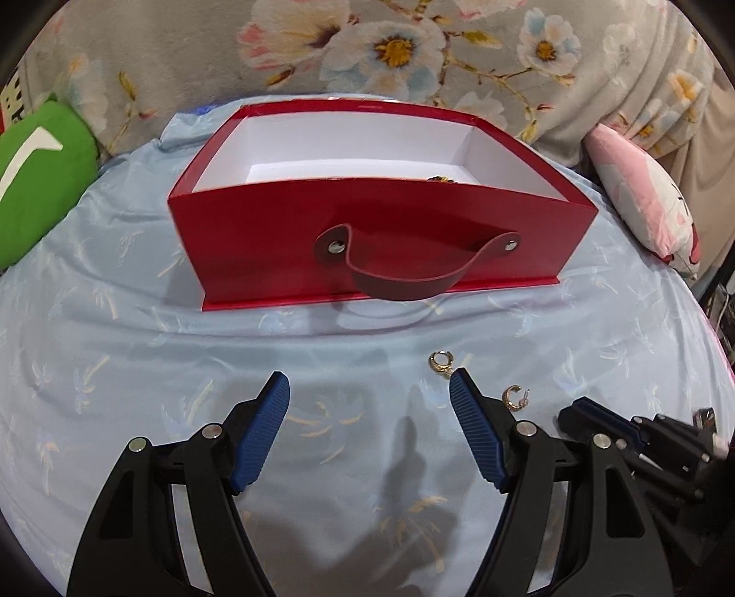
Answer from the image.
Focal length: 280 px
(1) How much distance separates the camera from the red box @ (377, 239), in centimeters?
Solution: 16.8 cm
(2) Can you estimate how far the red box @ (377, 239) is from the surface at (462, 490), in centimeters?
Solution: 15.4 cm
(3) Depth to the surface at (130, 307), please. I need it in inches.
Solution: 6.8 in
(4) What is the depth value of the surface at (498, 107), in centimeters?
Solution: 44.2 cm
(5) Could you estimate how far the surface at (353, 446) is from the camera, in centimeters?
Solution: 13.6 cm
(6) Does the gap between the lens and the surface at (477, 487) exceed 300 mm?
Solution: no
